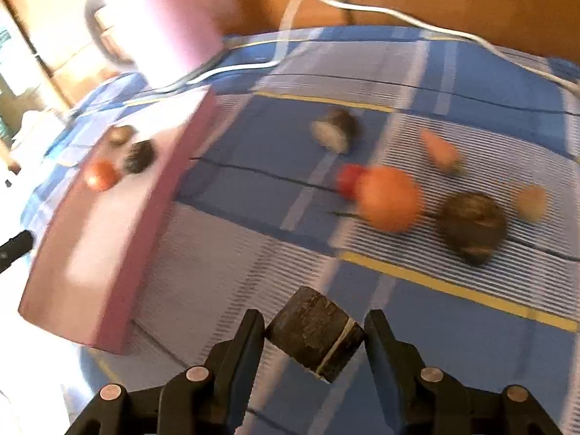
Hey, which is nearer the camera, the small pale brown fruit @ (x=532, y=199) or the cut stub @ (x=313, y=331)? The cut stub.
Quick one: depth of the dark wrinkled fruit @ (x=469, y=221)? 15.1 cm.
Not the length, the width: how wide is the cut stub @ (x=313, y=331)? 3.1 cm.
What is the true 3D distance from the dark wrinkled fruit @ (x=469, y=221) to the small pale brown fruit @ (x=532, y=199)? 5.5 cm.
